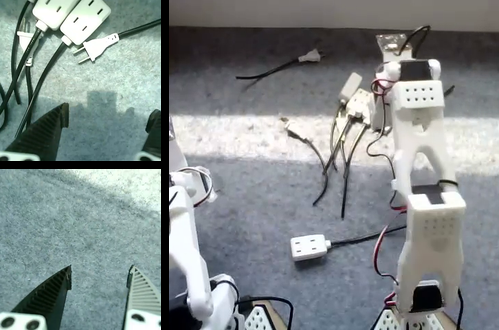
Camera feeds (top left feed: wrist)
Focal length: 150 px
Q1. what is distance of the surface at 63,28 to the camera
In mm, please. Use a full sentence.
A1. In this image, the depth of the surface at 63,28 is roughly 153 millimeters.

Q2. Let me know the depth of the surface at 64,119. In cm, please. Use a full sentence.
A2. Looking through the camera, the surface at 64,119 is about 11.6 centimeters away.

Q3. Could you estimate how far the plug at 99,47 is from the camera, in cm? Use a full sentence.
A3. In camera coordinates, the plug at 99,47 has a depth of 17.1 centimeters.

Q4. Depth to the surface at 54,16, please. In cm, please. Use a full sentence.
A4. The surface at 54,16 appears at a camera distance of 14.8 centimeters.

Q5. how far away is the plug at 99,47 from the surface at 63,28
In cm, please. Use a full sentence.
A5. The vector from the surface at 63,28 to the plug at 99,47 has a length of 4.5 centimeters.

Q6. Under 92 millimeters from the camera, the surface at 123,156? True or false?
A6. false

